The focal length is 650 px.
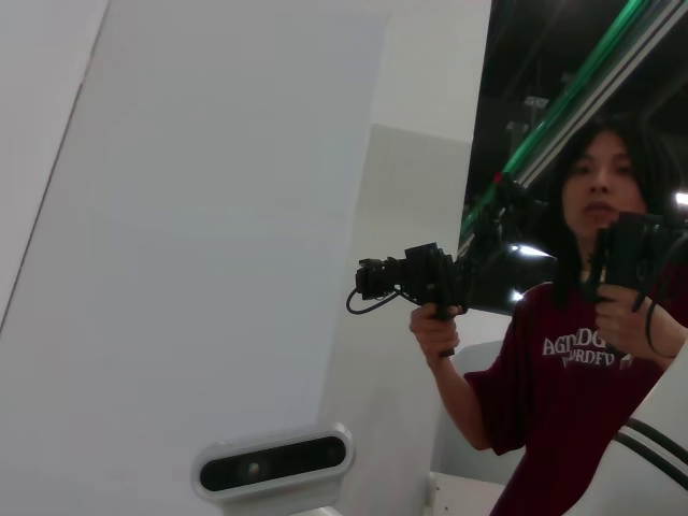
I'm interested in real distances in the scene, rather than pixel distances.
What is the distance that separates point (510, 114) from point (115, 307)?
16.629ft

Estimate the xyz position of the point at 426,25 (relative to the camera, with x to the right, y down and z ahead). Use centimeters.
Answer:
(30.4, -80.4, 224.3)

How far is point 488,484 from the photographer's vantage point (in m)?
1.72

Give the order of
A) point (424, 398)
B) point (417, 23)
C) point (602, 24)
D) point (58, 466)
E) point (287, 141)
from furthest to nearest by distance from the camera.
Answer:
1. point (602, 24)
2. point (417, 23)
3. point (424, 398)
4. point (287, 141)
5. point (58, 466)

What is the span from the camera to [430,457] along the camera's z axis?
6.023 ft

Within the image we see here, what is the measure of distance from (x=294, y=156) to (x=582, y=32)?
4104 millimetres

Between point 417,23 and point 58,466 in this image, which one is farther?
point 417,23

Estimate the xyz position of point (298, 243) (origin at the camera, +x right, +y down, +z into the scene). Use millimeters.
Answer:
(-53, -24, 897)

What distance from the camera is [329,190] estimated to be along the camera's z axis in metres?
0.93

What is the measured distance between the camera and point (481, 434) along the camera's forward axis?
1.16 m

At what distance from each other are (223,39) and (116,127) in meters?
0.21

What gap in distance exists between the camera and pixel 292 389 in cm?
83.7

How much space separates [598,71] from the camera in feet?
12.86

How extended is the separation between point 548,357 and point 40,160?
819mm

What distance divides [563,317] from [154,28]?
784 millimetres

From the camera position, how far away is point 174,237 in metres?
0.87

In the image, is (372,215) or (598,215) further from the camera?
(372,215)

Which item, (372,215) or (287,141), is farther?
(372,215)

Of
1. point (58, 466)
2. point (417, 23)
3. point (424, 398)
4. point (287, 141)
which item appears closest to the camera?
point (58, 466)

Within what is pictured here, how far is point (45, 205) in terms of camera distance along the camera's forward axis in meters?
0.85

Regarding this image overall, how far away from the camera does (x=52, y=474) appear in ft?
2.49

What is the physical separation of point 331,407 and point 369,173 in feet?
2.42

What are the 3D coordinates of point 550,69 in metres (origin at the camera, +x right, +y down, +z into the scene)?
(1.563, -1.402, 4.822)
